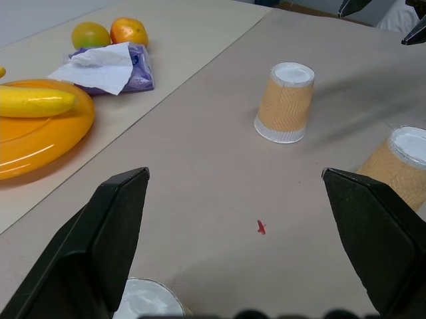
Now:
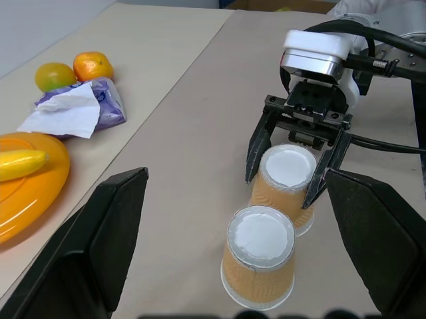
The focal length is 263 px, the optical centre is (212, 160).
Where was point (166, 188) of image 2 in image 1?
[187, 155]
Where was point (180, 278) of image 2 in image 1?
[191, 241]
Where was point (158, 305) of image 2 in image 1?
[165, 263]
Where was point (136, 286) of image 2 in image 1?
[144, 241]
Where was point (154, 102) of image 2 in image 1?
[185, 77]
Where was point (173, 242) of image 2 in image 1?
[187, 206]
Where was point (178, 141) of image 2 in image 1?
[204, 115]
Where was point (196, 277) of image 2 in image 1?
[207, 243]
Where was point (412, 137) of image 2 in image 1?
out of view
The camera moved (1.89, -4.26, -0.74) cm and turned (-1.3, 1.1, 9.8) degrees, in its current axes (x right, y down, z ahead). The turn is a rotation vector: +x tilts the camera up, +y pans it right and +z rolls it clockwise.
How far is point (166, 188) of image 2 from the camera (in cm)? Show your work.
Same point in image 1: (187, 155)
Lens distortion: small
With the camera's turn undone = (187, 155) rotated by (1.3, -1.1, -9.8) degrees = (181, 154)
Shift in y = 154 - 188 = -34 px
Pixels from centre = 154 - 160 = -6 px
Depth = (focal length * move down - pixels from centre * move ahead) / shift = (263 * (-4.26) - (-6) * (-0.74)) / (-34) = (-1120.38 - 4.44) / (-34) = -1124.82 / (-34) = 33.1 cm
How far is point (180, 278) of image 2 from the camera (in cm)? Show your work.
Same point in image 1: (191, 241)
Lens distortion: small
With the camera's turn undone = (191, 241) rotated by (1.3, -1.1, -9.8) degrees = (200, 237)
Shift in y = 237 - 278 = -41 px
Pixels from centre = 237 - 160 = 77 px
Depth = (focal length * move down - pixels from centre * move ahead) / shift = (263 * (-4.26) - 77 * (-0.74)) / (-41) = (-1120.38 - (-56.98)) / (-41) = -1063.4 / (-41) = 25.9 cm
